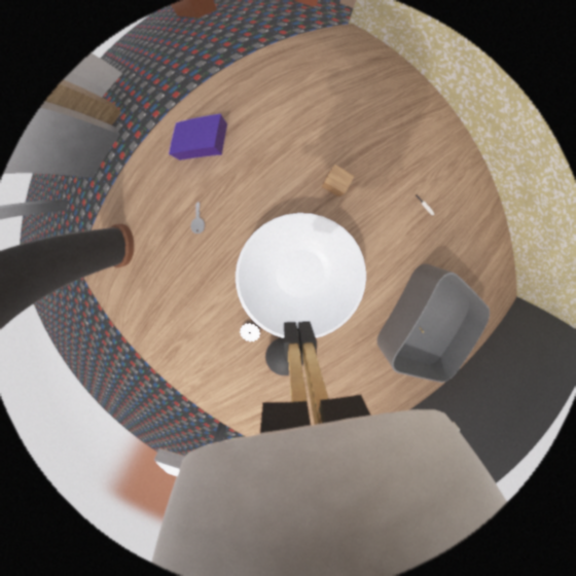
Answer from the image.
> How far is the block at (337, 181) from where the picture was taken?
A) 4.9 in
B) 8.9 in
B
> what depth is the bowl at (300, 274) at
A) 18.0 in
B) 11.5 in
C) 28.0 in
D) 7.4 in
B
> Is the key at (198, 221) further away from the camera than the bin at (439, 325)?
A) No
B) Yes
A
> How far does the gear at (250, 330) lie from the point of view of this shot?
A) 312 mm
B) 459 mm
A
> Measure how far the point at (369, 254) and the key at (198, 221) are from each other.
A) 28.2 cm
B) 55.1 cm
A
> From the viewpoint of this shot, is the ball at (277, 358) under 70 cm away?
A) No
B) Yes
B
